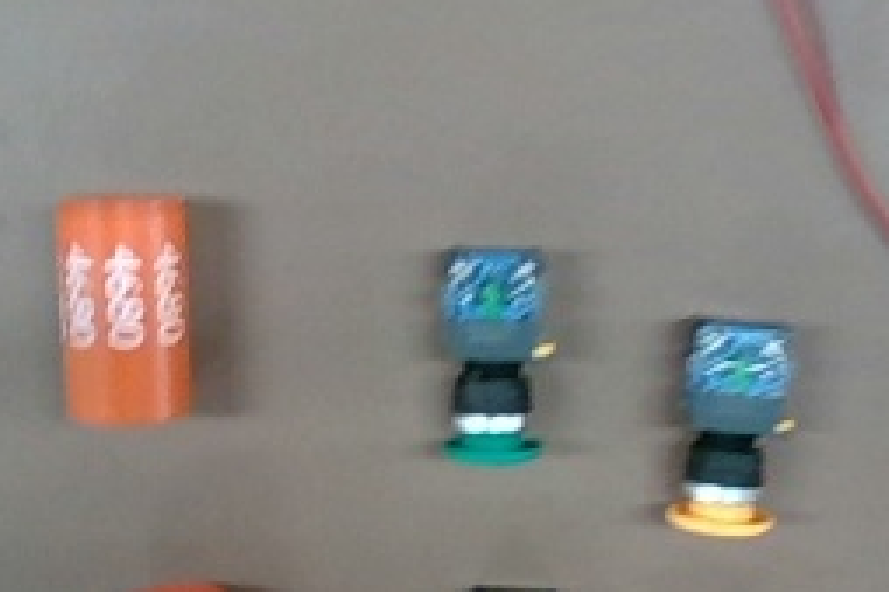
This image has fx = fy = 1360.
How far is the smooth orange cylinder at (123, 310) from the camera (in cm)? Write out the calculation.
Actual span ≈ 7.9 cm
Edge pixels: (120, 196), (127, 420)
Apparent span = √((127 - 120)² + (420 - 196)²) = 224 px
Distance from the camera = focal length · actual span / apparent span = 1360 · 7.9 / 224 = 48.0 cm
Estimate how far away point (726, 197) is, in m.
0.496
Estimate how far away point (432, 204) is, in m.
0.503
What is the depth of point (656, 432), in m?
0.519
